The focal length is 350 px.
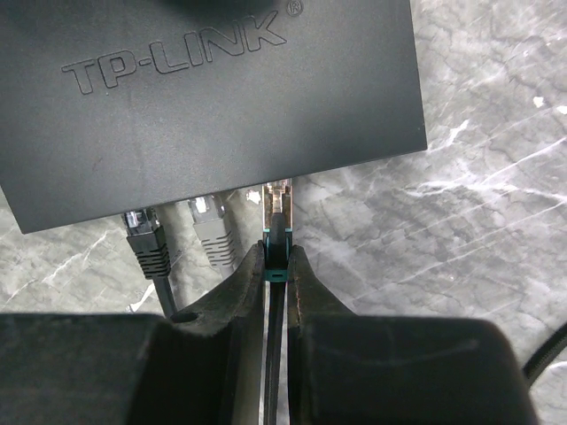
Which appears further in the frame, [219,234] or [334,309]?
[219,234]

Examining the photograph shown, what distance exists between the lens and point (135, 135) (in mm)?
124

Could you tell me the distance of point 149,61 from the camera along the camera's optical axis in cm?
11.7

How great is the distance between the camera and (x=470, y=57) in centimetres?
13.4

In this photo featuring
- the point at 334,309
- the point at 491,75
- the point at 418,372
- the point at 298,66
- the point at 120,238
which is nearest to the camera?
the point at 418,372

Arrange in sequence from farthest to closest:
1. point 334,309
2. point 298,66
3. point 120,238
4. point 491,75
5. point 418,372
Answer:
1. point 120,238
2. point 491,75
3. point 298,66
4. point 334,309
5. point 418,372

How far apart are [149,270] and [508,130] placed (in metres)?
0.163

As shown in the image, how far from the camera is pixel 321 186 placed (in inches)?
5.94

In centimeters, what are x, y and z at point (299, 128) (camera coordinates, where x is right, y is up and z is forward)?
(0.3, 2.8, 12.0)

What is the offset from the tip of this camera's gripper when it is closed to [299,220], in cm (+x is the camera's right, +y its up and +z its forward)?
(0.9, 1.4, 0.7)

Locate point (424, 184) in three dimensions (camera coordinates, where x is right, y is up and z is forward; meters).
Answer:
(0.057, 0.011, 0.148)

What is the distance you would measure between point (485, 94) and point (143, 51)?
5.06 inches

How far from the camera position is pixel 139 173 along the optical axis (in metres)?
0.128

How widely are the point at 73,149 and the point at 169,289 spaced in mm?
71

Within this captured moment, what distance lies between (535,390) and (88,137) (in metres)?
0.234

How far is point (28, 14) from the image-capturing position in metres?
0.116

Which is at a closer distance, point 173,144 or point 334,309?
point 334,309

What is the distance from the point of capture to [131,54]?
4.59 inches

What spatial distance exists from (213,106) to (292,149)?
0.031 m

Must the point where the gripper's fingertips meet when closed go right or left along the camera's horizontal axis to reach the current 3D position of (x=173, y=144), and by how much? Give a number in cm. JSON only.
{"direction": "left", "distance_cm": 3.7}

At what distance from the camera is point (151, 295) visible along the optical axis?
17.0cm

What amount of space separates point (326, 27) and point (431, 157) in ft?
0.226

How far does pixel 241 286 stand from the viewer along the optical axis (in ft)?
0.315

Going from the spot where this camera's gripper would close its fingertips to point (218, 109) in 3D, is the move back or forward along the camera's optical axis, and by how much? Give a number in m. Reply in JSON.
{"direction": "back", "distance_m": 0.029}

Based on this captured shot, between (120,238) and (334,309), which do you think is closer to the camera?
(334,309)

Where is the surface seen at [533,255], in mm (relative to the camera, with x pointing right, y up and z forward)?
(109, -20, 154)

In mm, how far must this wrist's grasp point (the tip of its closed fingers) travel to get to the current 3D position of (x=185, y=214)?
46
